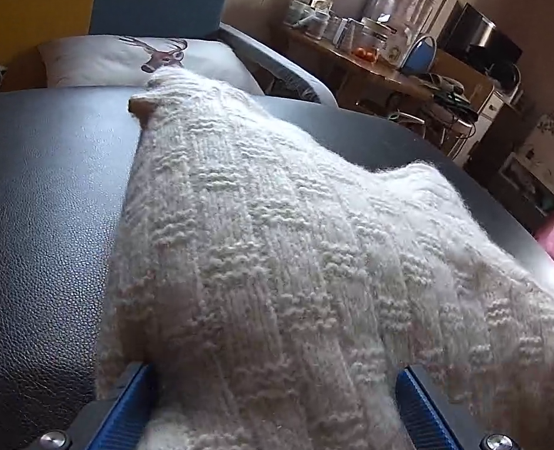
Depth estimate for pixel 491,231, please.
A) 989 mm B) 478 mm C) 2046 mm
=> B) 478 mm
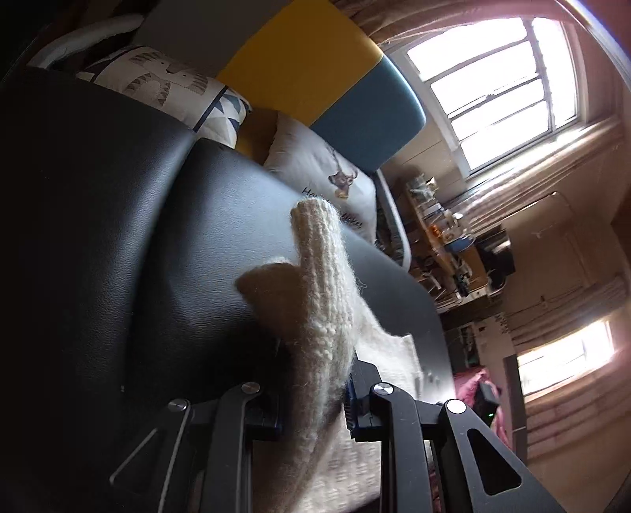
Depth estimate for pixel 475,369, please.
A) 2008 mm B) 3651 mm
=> A) 2008 mm
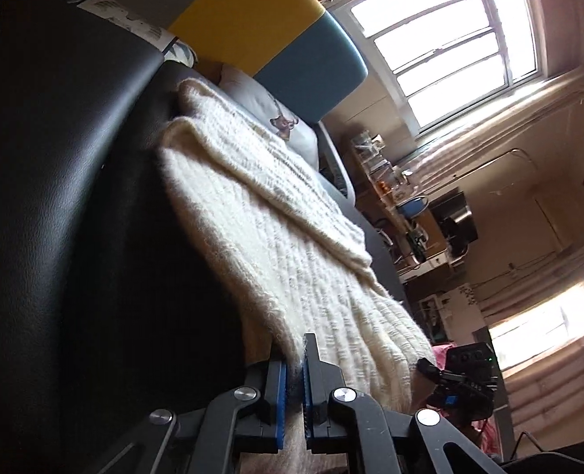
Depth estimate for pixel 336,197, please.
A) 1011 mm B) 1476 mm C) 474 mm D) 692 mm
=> D) 692 mm
